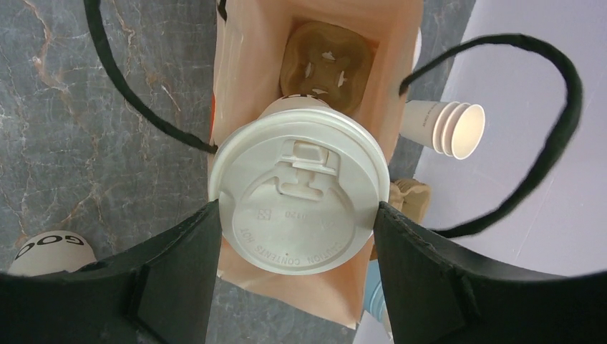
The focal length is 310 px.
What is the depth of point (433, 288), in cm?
8.2
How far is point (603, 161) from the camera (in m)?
0.492
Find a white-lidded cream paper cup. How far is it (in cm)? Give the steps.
Pixel: (300, 178)
Edge pixels: (229, 243), (370, 136)
Size in pixels = √((370 − 229)² + (243 − 136)²) = 177 px
Physical size ≈ 8.3 cm
Depth = focal length × physical size ÷ size in pixels = 310 × 8.3 ÷ 177 = 14.5 cm
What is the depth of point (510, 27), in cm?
59.9
